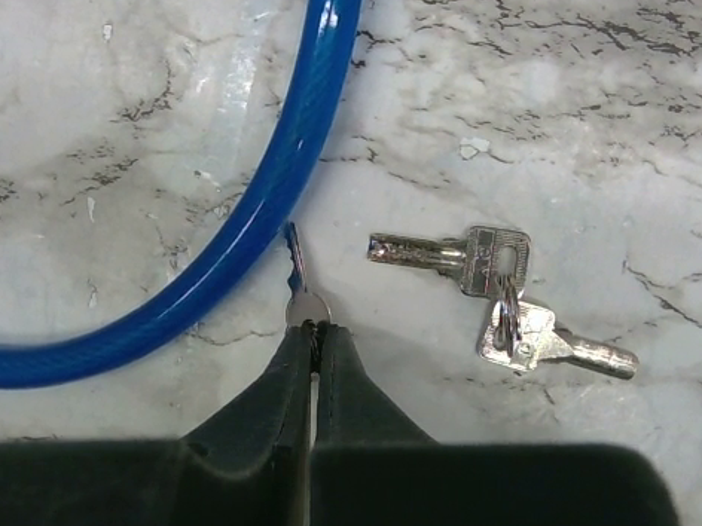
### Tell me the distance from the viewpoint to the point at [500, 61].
0.145 meters

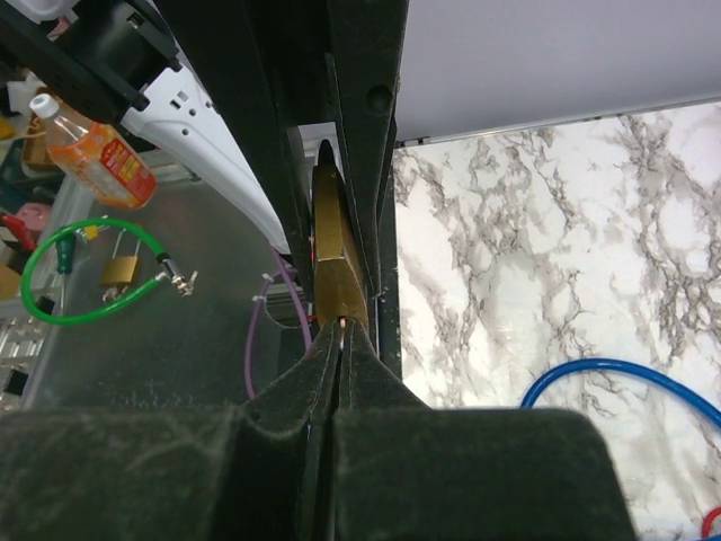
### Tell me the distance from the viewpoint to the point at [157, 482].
0.031 meters

